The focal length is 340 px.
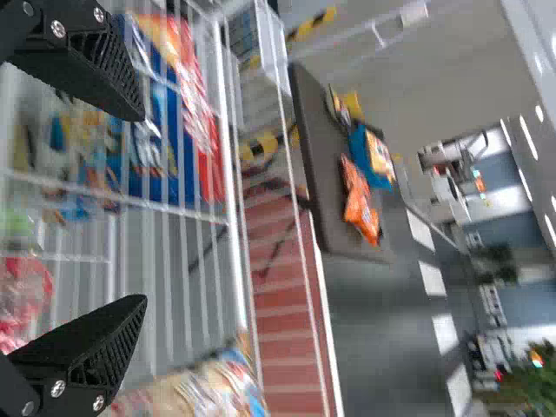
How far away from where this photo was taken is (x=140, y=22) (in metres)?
0.450

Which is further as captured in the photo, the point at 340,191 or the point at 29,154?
the point at 340,191

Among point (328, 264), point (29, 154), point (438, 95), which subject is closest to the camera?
point (29, 154)

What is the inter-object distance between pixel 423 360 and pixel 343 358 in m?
2.248

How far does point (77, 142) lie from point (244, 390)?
1.182 feet

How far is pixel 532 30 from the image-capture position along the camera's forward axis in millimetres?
291

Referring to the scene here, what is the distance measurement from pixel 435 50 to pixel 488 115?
621 mm

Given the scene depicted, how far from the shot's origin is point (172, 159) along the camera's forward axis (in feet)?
1.436

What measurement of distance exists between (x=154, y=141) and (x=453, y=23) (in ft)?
5.267

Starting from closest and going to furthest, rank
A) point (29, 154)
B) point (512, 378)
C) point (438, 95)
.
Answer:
point (29, 154)
point (438, 95)
point (512, 378)

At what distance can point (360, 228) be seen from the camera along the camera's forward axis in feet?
4.358

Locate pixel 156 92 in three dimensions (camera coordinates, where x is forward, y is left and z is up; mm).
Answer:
(438, 161, 147)

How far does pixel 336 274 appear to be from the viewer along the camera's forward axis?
9.827 ft

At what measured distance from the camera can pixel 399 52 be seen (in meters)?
1.647

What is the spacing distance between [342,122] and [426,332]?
14.132 ft

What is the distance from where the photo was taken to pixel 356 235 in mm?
1328

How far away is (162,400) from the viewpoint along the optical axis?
0.251m

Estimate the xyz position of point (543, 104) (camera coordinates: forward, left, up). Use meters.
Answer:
(0.278, -0.215, 0.084)

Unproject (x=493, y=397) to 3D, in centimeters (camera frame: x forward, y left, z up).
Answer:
(633.5, -394.2, -357.9)

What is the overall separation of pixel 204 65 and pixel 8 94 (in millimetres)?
283

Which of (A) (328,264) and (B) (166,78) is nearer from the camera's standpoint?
(B) (166,78)

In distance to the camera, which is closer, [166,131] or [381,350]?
[166,131]

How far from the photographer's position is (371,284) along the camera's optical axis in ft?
11.868
